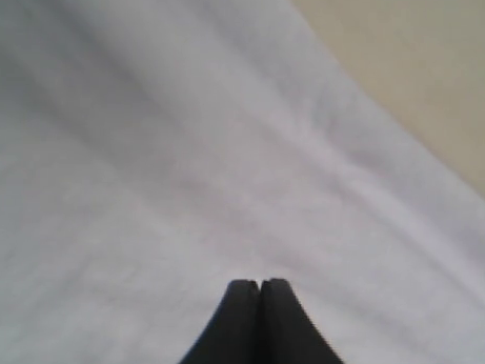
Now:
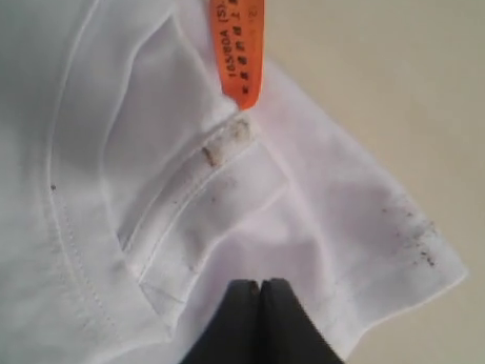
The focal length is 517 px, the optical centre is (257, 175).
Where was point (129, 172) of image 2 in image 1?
hidden
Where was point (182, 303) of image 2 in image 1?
out of view
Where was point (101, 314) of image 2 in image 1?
out of view
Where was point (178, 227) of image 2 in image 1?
out of view
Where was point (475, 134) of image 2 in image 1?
out of view
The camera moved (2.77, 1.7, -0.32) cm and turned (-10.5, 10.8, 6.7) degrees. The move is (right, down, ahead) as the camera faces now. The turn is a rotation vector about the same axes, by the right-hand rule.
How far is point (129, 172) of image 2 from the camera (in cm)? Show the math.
In image 1: hidden, so can't triangulate
Depth by eye ≈ 17.9 cm
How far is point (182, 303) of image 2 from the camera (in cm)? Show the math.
In image 1: out of view, so can't triangulate
Depth by eye ≈ 17.6 cm
